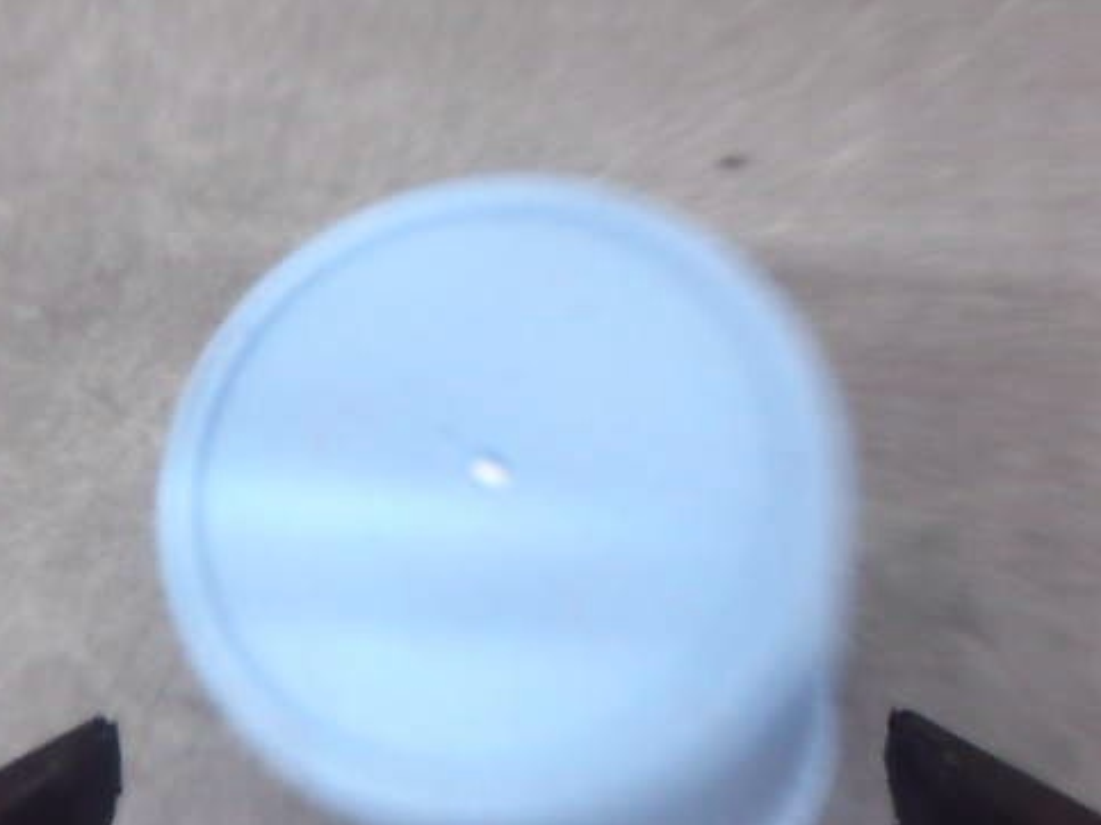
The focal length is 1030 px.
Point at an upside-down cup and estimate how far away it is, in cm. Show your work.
Pixel: (504, 566)
Opposite edges: (342, 817), (749, 267)
Apparent size = √((749 − 342)² + (817 − 267)²) = 684 px
Actual size ≈ 5.5 cm
Depth = focal length × actual size ÷ apparent size = 1030 × 5.5 ÷ 684 = 8.3 cm
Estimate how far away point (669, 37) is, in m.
0.23
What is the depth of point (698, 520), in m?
0.08
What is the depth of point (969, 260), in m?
0.20
